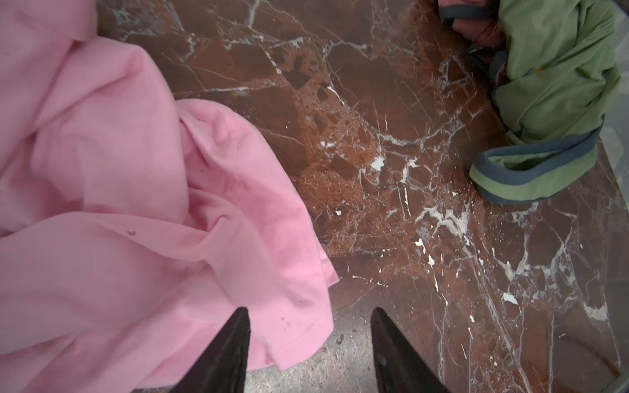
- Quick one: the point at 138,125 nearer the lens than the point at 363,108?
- yes
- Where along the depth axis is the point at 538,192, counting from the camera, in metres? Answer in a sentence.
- The depth at the point at 538,192 is 0.29m.
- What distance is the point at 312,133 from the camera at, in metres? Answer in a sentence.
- The point at 312,133 lies at roughly 0.24m from the camera.
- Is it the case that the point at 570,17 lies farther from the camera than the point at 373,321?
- yes
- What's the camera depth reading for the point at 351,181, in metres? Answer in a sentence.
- The range from the camera to the point at 351,181 is 0.25m.
